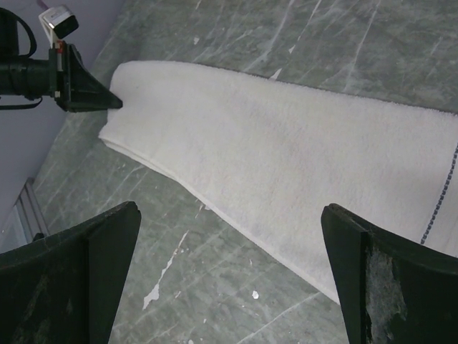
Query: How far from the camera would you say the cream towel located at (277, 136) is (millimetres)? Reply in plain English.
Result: It's roughly 323 millimeters from the lens.
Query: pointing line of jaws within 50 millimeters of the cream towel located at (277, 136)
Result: nope
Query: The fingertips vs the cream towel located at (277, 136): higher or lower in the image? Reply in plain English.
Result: In the image, the fingertips appear lower than the cream towel located at (277, 136).
